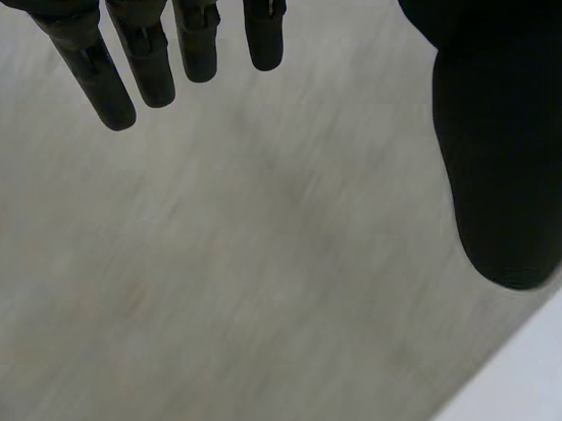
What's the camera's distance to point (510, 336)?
690 mm
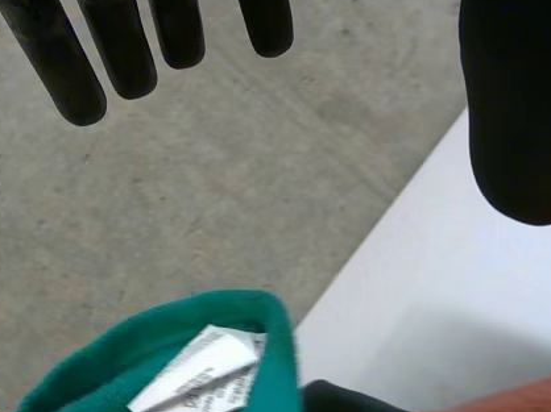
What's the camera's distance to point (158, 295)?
492 mm
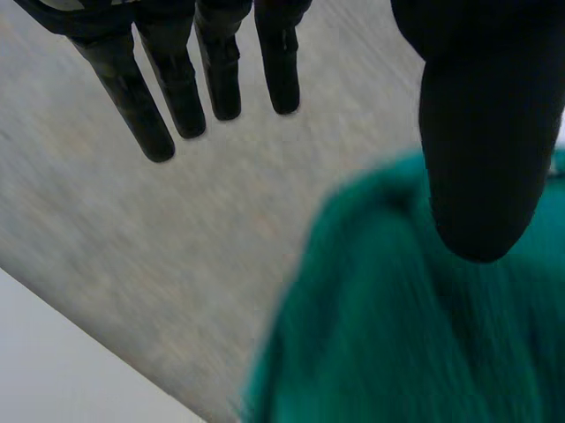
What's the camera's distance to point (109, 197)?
448 mm
